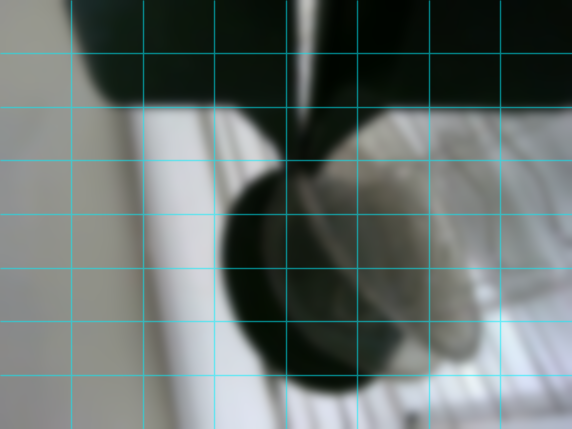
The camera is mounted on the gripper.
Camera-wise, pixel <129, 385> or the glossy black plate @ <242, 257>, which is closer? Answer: glossy black plate @ <242, 257>
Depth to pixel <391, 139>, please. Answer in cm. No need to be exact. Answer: 20
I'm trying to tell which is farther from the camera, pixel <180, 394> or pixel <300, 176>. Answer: pixel <180, 394>
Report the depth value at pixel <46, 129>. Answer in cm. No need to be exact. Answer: 48
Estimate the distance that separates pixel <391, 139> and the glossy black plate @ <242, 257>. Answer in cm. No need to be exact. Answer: 11
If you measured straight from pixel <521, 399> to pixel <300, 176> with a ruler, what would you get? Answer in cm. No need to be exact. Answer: 22
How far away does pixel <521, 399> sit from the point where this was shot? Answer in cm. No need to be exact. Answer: 23
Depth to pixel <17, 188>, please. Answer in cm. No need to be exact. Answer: 42
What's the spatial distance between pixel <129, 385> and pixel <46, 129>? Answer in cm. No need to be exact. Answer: 36
